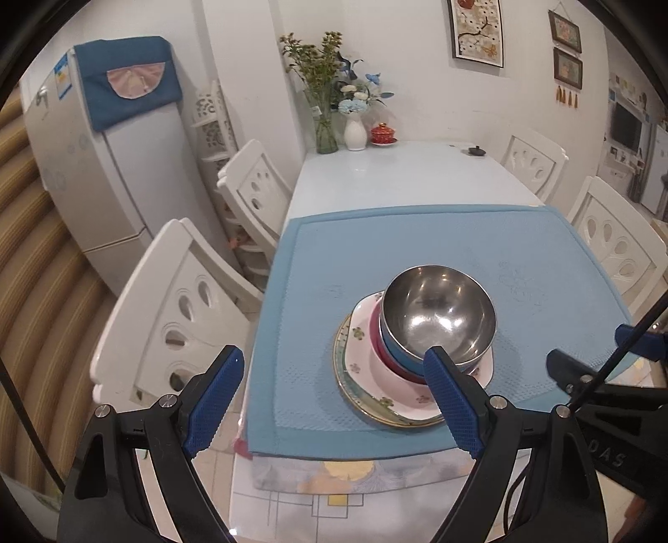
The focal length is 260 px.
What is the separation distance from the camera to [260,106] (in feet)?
2.378

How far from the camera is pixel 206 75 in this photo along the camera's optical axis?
0.729 m

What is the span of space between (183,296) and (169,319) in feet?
0.181

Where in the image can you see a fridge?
(105,166)

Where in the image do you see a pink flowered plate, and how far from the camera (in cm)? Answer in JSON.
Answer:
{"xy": [364, 355], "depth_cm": 28.9}

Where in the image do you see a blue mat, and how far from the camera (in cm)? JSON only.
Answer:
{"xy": [522, 250], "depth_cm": 41.6}

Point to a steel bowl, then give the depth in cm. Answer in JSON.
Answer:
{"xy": [439, 310], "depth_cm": 24.4}

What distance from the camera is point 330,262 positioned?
461 mm

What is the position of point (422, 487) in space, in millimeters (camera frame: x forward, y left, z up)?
(198, -101, -231)

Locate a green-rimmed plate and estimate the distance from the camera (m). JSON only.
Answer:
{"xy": [341, 371], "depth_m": 0.273}

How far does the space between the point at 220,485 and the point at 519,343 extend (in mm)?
486

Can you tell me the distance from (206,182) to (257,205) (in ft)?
2.162

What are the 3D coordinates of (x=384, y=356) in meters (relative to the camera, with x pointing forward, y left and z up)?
(0.222, -0.049, -0.071)

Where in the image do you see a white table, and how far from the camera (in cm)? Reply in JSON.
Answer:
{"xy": [396, 176], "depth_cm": 71.2}

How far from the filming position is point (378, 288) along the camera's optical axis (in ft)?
1.327

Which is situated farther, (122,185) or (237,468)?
(122,185)

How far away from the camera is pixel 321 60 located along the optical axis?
0.686m

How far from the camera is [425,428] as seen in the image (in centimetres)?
24.0

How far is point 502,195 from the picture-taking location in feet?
1.917

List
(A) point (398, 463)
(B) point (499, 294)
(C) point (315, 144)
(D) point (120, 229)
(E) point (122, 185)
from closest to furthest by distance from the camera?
1. (A) point (398, 463)
2. (B) point (499, 294)
3. (E) point (122, 185)
4. (D) point (120, 229)
5. (C) point (315, 144)

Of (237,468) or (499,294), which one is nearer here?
(237,468)

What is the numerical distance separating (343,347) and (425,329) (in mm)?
105

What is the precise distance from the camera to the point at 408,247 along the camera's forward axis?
0.466 m
